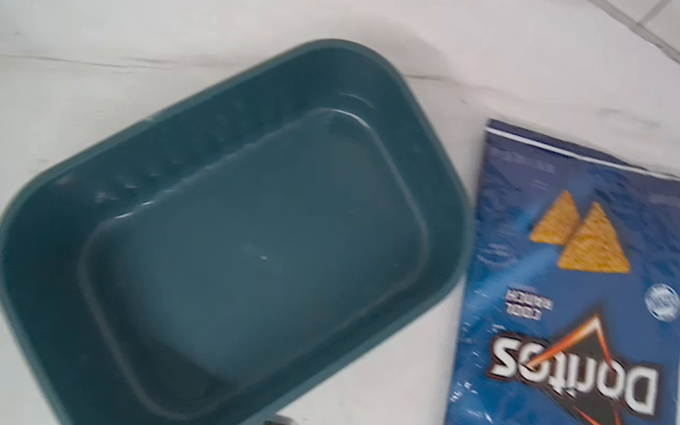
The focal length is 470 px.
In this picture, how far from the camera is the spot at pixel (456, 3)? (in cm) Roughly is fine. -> Roughly 38 cm from the viewpoint.
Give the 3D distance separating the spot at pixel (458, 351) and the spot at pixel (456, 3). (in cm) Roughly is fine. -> Best guess: 26 cm.
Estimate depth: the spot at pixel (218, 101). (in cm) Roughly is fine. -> Somewhere near 29 cm.
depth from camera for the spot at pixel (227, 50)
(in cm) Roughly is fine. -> Around 36 cm.
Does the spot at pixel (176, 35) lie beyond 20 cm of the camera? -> yes
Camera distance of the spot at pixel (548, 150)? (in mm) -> About 338 mm from the camera.
